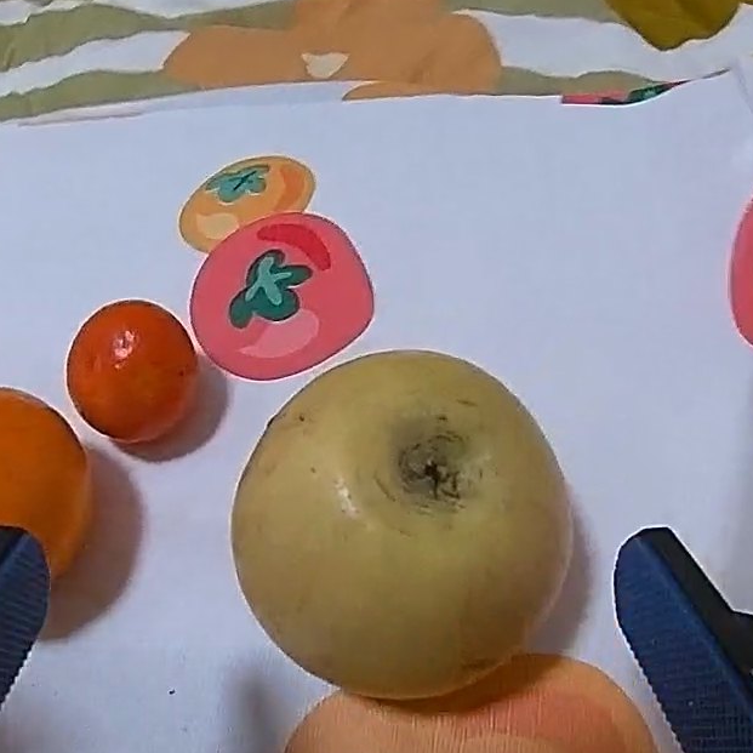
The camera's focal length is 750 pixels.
To grasp the yellow apple at (403,517), the gripper must open about 66 mm.
Looking through the camera, the yellow apple at (403,517) is about 124 mm away.
